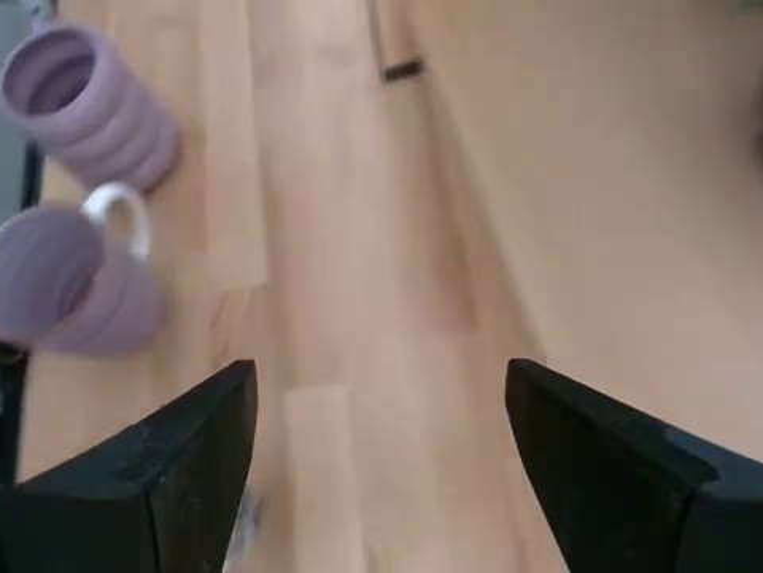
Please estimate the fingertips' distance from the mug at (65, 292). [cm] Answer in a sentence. It's 31.6 cm.
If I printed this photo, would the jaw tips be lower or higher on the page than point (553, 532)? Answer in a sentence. In the photo, the jaw tips appear higher than point (553, 532).
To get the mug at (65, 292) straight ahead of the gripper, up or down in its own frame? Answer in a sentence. Shift down.
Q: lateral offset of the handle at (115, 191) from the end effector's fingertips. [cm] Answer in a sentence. It comes to 15.4 cm left.
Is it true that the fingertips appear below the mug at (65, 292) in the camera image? Yes.
